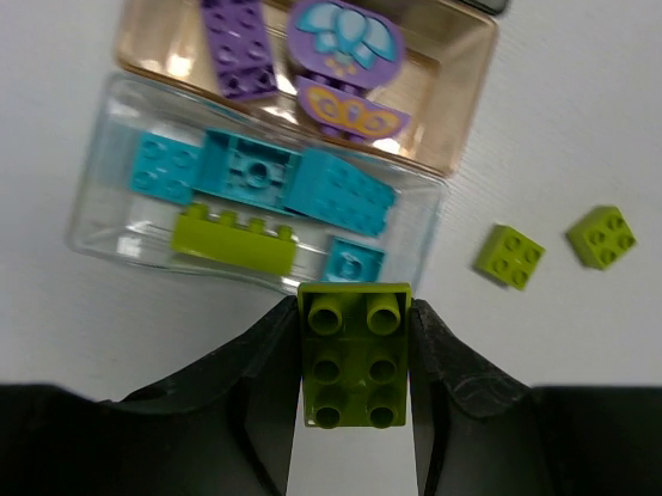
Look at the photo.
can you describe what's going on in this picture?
a black gripper is holding a green toy brick above a pale surface. below it there's a clear bin with blue and green bricks, next to an amber bin with purple pieces. two more green bricks are lying loose off to the side.
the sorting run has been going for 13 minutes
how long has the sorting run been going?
13 minutes
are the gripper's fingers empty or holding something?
holding something
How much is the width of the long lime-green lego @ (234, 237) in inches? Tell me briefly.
Around 0.9 inches across.
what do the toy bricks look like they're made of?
plastic
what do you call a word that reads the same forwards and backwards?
it's called a palindrome.
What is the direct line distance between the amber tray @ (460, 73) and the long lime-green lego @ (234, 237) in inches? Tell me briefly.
About 5.9 inches apart.
